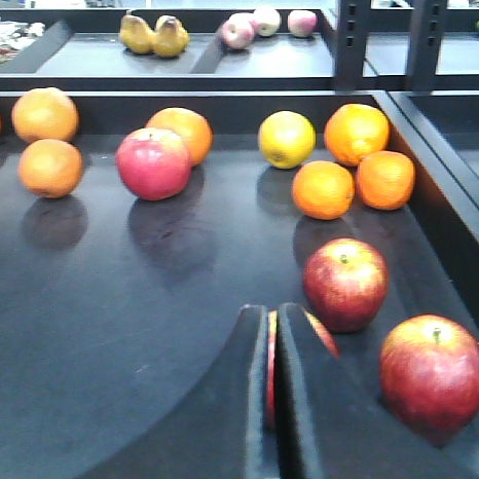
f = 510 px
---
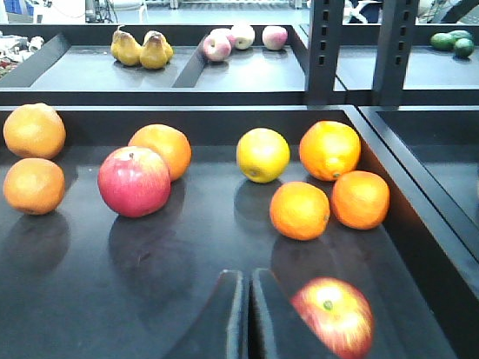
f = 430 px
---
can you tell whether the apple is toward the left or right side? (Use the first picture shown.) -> Right
